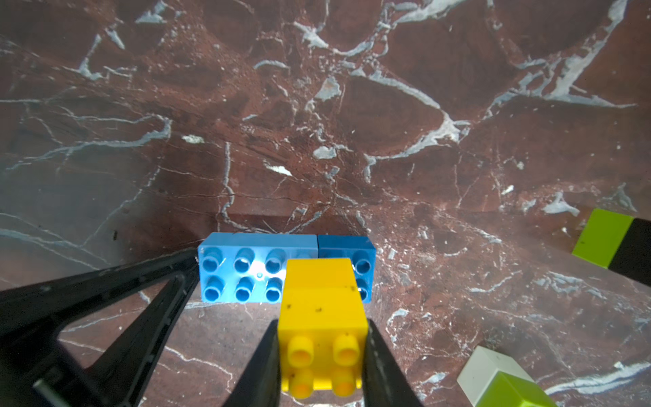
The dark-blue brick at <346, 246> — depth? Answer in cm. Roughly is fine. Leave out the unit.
13
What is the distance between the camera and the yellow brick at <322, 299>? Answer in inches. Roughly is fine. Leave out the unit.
4
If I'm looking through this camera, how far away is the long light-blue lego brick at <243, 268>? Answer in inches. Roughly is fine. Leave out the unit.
5
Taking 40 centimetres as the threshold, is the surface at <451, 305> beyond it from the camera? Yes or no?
no
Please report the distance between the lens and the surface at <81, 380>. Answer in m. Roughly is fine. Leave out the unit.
0.08
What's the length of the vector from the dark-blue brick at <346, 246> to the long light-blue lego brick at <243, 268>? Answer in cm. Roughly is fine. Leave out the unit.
6
